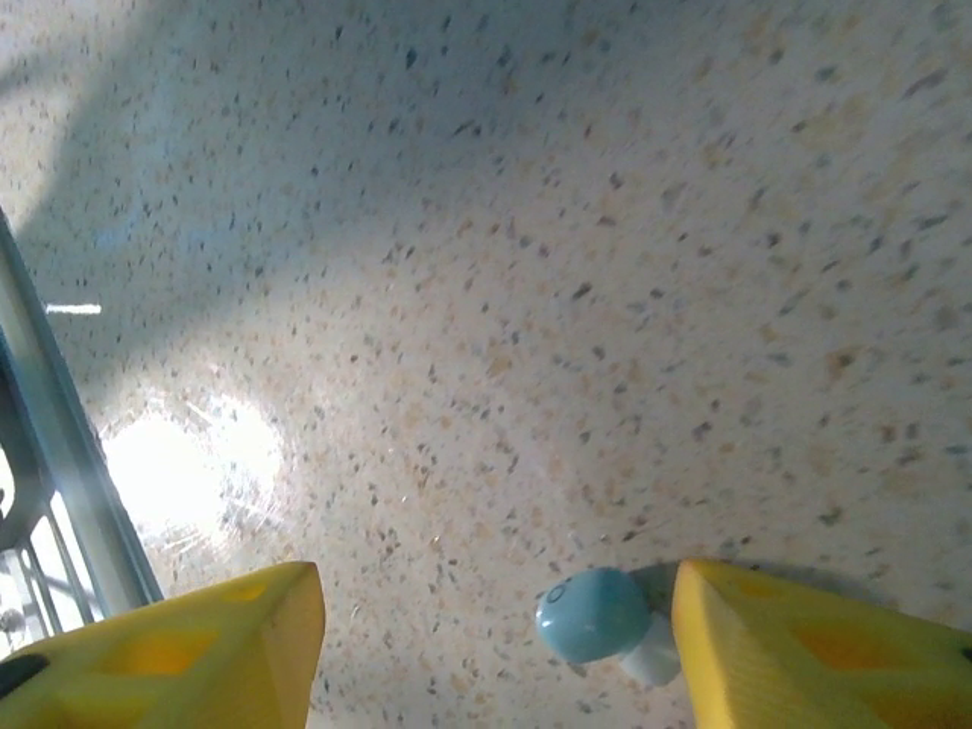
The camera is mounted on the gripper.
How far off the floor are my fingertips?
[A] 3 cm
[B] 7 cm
[A]
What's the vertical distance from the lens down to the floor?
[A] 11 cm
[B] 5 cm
[A]
